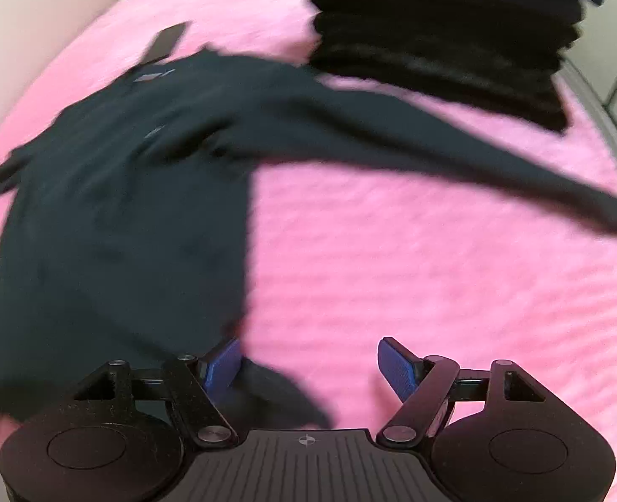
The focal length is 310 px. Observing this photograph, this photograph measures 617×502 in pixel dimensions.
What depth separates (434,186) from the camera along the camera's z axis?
0.255 m

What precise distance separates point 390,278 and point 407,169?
10.1cm

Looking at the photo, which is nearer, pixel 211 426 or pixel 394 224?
pixel 211 426

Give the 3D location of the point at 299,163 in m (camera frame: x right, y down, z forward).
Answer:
(-0.008, -0.082, 0.290)

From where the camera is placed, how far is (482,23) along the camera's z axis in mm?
252

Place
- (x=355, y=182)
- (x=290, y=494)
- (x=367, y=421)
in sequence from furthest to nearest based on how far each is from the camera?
(x=355, y=182) → (x=367, y=421) → (x=290, y=494)

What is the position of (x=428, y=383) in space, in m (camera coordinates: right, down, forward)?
(0.034, 0.036, 0.077)

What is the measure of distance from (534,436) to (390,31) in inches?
15.63

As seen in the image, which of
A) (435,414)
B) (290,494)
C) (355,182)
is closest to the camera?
(290,494)

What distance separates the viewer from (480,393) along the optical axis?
8.0 cm

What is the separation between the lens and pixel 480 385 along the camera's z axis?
0.262ft

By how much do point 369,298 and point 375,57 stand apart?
10.84 inches

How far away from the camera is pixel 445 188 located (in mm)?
253

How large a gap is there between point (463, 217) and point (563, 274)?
0.108 metres

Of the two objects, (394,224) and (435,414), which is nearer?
(435,414)

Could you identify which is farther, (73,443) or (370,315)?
(370,315)

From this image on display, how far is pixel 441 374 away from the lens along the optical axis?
8.2 cm

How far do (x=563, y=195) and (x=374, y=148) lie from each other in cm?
19.3

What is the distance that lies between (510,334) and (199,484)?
23.6cm

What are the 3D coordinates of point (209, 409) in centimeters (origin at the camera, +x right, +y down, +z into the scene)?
(-2.3, 3.7, 6.5)

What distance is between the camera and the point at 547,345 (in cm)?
18.8

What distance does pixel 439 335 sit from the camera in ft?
0.686

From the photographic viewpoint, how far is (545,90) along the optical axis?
255mm
